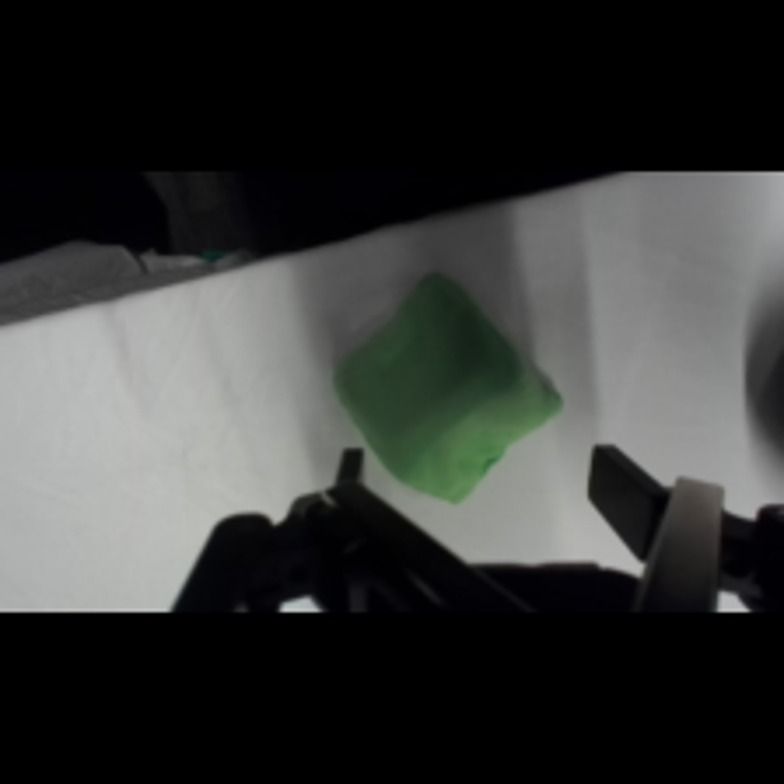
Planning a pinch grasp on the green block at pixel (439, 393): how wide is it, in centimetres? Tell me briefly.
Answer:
The span of the green block at pixel (439, 393) from edge to edge is 8.0 cm.
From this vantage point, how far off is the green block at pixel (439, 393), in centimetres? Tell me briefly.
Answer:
The green block at pixel (439, 393) lies at roughly 20.0 cm from the camera.
